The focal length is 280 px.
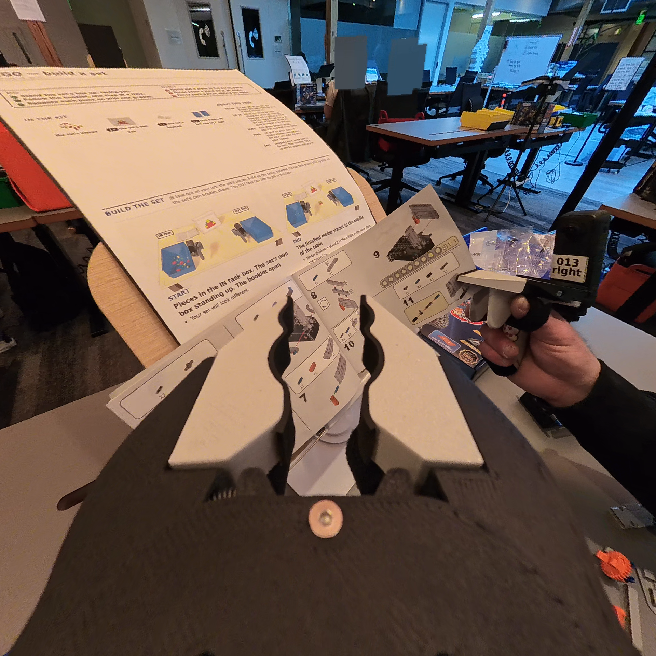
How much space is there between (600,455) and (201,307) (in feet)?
1.479

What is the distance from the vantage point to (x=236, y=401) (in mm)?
76

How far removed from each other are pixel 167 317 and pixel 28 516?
0.373 m

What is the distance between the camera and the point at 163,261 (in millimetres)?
214

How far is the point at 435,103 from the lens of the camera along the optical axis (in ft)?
14.490

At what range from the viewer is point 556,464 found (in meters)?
0.401

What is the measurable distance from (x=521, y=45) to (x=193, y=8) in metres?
5.630

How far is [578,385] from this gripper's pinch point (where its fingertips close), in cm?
32.7

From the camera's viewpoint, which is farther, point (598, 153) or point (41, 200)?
point (598, 153)

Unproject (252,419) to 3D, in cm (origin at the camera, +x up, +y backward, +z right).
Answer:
(-2.4, -7.2, -2.0)

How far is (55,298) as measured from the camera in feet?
5.078

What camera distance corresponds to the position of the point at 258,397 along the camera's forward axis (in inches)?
3.06

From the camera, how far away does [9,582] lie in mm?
298

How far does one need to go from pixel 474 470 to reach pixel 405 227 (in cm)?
25.9

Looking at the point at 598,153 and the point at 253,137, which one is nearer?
the point at 253,137

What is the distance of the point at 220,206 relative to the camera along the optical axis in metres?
0.252

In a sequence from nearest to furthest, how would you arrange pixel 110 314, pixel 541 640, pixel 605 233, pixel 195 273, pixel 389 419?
pixel 541 640 < pixel 389 419 < pixel 110 314 < pixel 195 273 < pixel 605 233

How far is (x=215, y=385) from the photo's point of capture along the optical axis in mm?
82

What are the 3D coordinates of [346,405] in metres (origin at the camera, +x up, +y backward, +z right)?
(-0.075, -0.267, 0.018)

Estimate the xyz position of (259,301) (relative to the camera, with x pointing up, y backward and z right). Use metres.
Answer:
(0.023, -0.233, -0.058)

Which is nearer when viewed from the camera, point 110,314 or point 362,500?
point 362,500

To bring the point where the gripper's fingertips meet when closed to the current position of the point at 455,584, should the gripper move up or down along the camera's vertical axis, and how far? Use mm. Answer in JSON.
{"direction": "down", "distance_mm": 54}

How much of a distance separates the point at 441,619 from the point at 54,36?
24.905 feet

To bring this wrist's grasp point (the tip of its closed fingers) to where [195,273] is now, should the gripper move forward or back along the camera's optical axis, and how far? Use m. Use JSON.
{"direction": "forward", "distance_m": 0.074}

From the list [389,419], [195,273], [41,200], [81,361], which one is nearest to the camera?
[389,419]

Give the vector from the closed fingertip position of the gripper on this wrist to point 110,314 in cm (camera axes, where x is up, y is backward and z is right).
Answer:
(-0.6, -4.2, -15.3)

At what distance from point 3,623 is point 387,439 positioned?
1.577 feet
